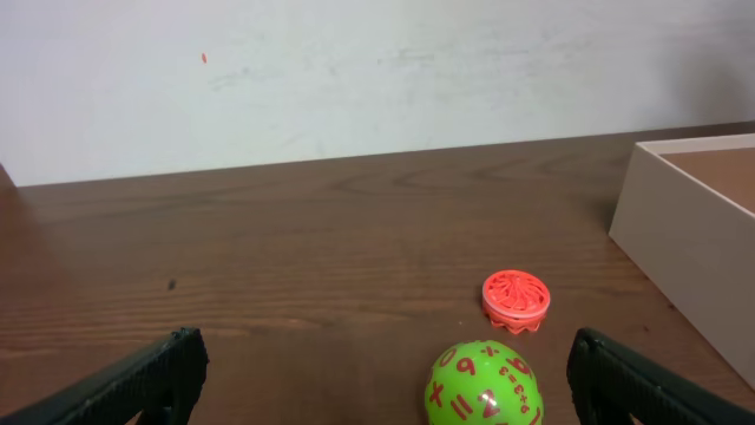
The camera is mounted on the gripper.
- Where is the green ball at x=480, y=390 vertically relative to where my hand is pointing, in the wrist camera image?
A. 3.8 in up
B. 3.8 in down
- B
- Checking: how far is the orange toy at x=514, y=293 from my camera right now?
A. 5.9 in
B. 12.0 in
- B
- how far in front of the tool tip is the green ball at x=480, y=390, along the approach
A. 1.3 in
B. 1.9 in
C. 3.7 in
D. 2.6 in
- D
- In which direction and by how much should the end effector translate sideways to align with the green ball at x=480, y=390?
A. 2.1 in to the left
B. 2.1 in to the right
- B
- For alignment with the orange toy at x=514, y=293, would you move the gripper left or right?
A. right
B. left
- A
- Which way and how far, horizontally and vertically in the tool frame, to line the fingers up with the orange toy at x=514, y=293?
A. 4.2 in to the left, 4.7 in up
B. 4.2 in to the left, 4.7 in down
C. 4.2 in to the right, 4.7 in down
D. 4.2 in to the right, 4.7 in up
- C
